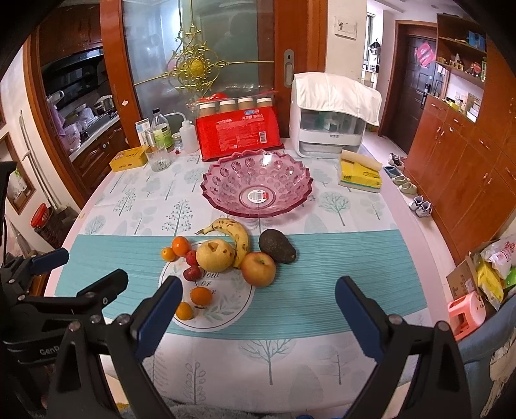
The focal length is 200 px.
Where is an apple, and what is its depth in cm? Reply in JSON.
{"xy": [258, 267], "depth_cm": 33.5}
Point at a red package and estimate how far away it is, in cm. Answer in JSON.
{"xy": [228, 133], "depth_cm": 60.6}
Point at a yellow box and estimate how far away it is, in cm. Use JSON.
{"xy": [133, 157], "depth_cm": 65.1}
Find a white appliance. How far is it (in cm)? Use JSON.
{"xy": [332, 108], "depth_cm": 48.3}
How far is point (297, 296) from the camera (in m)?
0.35
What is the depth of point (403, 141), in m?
2.25
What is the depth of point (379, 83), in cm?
222.5
